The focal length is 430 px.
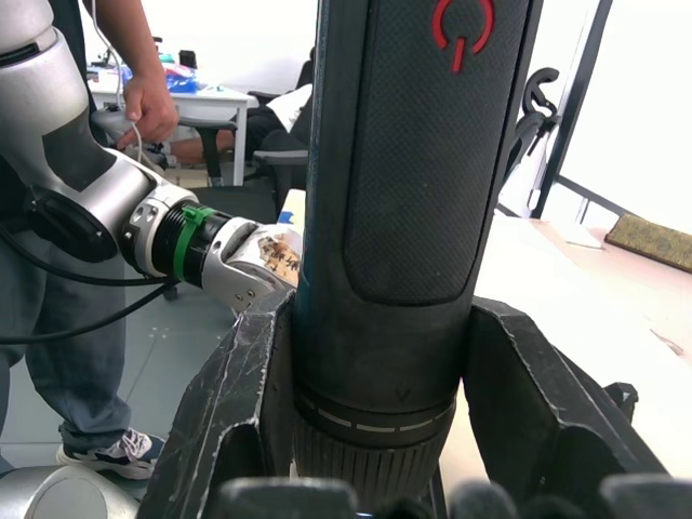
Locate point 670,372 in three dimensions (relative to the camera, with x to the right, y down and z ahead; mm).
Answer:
(295, 106, 375)

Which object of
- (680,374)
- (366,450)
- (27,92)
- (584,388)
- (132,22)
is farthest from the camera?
(132,22)

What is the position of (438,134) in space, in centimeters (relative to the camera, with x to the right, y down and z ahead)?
(1.4, -1.8, 6.4)

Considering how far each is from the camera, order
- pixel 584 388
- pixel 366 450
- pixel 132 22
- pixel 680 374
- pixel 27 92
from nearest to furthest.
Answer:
pixel 584 388 < pixel 366 450 < pixel 27 92 < pixel 680 374 < pixel 132 22

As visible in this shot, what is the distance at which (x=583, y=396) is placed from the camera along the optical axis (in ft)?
0.200

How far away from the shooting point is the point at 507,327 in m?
0.075

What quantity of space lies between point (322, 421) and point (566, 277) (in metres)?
0.533

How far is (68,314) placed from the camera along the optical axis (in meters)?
0.701

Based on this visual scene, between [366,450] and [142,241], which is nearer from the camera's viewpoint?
[366,450]

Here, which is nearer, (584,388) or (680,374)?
(584,388)

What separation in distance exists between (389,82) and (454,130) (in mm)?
12

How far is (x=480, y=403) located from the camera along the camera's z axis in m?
0.082

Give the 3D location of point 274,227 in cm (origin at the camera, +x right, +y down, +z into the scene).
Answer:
(-4.7, -1.8, 28.7)

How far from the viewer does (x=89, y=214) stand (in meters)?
0.266

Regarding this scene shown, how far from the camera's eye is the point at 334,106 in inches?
2.57

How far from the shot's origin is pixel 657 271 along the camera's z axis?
2.036ft

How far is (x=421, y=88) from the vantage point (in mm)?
61

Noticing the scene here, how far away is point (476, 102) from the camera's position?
0.208ft

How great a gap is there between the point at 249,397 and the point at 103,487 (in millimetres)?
402

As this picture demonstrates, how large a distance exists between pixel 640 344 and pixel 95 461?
108.4 centimetres

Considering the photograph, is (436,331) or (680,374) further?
(680,374)

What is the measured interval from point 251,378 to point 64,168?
0.257 metres

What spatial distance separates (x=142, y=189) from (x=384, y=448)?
26.3 centimetres
